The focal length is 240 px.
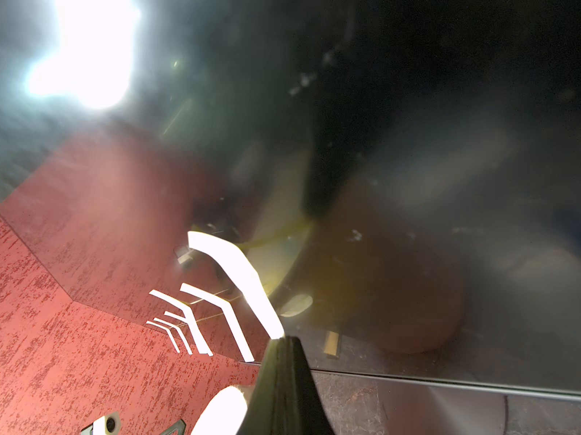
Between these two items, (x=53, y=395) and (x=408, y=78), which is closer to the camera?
(x=408, y=78)

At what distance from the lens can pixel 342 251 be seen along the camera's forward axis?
0.091 m

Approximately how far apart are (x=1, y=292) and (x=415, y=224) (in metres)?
0.989

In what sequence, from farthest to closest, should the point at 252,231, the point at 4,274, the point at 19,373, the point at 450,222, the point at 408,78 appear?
the point at 4,274
the point at 19,373
the point at 252,231
the point at 450,222
the point at 408,78

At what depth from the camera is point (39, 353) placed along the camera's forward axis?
0.614 meters

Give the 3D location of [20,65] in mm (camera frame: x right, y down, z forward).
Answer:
(-70, -37, 60)

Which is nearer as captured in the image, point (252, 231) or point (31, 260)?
point (252, 231)

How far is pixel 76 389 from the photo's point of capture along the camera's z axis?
624 millimetres

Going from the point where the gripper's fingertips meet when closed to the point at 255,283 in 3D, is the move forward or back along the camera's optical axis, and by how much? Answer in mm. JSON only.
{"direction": "forward", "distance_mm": 19}

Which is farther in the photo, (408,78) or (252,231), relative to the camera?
(252,231)

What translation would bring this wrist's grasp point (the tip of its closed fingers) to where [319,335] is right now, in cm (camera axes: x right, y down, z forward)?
(2.5, 3.6, 9.6)

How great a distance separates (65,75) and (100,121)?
12mm

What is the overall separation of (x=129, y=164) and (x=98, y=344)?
854 mm

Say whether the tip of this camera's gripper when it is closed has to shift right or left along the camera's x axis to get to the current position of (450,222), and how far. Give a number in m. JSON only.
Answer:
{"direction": "right", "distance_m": 0.046}

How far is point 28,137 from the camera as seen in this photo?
82mm

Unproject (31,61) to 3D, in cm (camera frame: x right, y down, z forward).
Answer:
(-6.6, -3.7, 5.9)

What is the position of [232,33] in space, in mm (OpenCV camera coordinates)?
(-11, -32, 44)

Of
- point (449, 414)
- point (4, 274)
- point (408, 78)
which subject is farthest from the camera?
point (4, 274)

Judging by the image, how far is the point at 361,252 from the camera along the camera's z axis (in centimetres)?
8.8

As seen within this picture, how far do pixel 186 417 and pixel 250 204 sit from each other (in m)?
0.894

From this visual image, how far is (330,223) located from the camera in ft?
0.259

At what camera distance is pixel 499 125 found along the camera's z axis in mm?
46

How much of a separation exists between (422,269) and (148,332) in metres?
0.880

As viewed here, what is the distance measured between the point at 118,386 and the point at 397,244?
2.927 ft

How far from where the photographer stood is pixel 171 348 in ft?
2.498

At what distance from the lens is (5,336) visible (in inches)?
23.42

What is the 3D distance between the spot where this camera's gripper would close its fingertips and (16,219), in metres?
0.189
